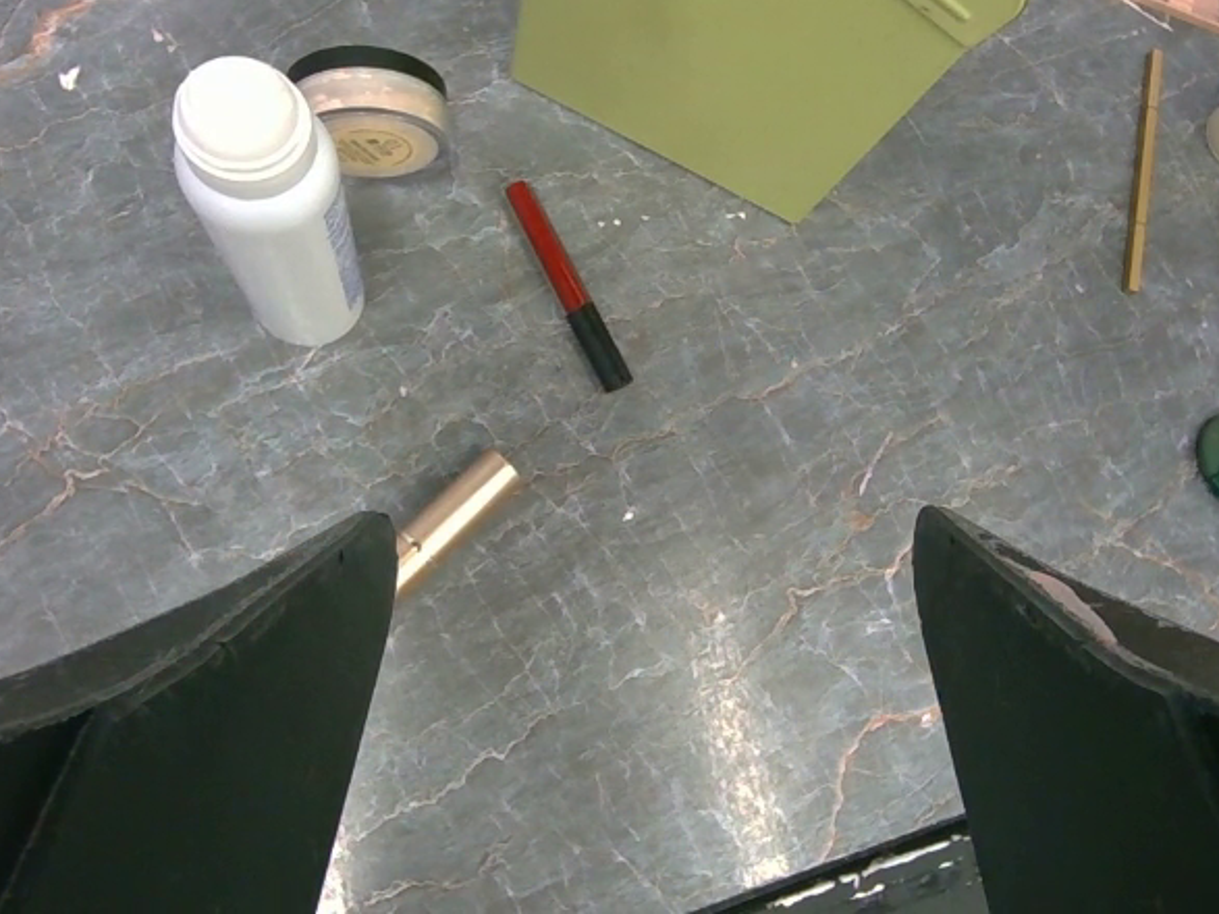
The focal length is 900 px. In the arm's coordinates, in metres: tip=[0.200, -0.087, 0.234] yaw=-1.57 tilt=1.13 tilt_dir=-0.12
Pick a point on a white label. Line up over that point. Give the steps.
White label: pixel (339, 206)
Where the gripper would land: (525, 589)
Offset right in the image ~ -0.070 m
Offset up in the image ~ 0.111 m
Image right, in the arm's axes = (cos(yaw), sin(yaw)) = (cos(-1.57), sin(-1.57)) = (0.001, -1.000)
Image up, in the arm's axes = (-sin(yaw), cos(yaw)) = (1.000, 0.001)
Move = offset right * image right + offset up * image up = -0.070 * (0.001, -1.000) + 0.111 * (1.000, 0.001) = (0.111, 0.070) m
Target = tip + move = (0.200, -0.087) + (0.111, 0.070) = (0.311, -0.017) m
Length of the move = sqrt(0.111**2 + 0.070**2) = 0.131 m
Already lined up (within 0.02 m)? 0.131 >= 0.02, so no
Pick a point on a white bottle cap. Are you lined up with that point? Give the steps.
White bottle cap: pixel (241, 115)
Where the gripper would land: (525, 589)
Offset right in the image ~ -0.089 m
Offset up in the image ~ 0.111 m
Image right, in the arm's axes = (cos(yaw), sin(yaw)) = (cos(-1.57), sin(-1.57)) = (0.001, -1.000)
Image up, in the arm's axes = (-sin(yaw), cos(yaw)) = (1.000, 0.001)
Move = offset right * image right + offset up * image up = -0.089 * (0.001, -1.000) + 0.111 * (1.000, 0.001) = (0.111, 0.089) m
Target = tip + move = (0.200, -0.087) + (0.111, 0.089) = (0.311, 0.002) m
Length of the move = sqrt(0.111**2 + 0.089**2) = 0.142 m
Lined up (within 0.02 m)? 0.142 >= 0.02, so no
